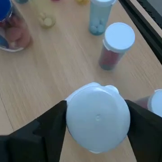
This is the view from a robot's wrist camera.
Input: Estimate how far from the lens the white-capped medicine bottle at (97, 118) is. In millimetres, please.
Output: 85 millimeters
